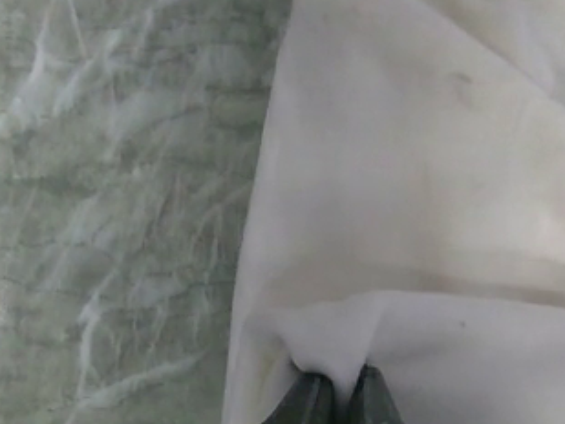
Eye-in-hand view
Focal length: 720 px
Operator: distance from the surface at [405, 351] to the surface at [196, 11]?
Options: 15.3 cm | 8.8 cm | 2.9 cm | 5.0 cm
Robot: 8.8 cm
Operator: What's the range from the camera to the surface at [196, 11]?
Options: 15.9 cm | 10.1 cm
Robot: 15.9 cm
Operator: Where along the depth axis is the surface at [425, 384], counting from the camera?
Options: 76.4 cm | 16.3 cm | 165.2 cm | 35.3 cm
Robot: 16.3 cm
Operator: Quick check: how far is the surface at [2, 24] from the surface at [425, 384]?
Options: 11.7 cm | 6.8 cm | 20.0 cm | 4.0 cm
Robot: 11.7 cm
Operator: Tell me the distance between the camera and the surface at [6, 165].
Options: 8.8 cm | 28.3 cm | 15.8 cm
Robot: 15.8 cm
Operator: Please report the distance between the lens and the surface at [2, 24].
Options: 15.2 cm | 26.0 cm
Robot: 15.2 cm
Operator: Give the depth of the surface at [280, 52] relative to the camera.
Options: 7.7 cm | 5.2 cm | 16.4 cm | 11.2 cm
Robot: 16.4 cm
